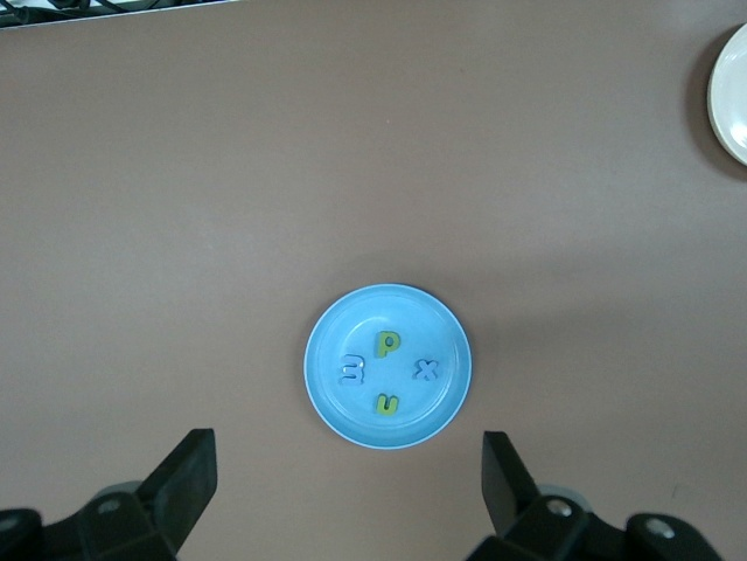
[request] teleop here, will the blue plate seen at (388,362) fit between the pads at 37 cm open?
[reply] yes
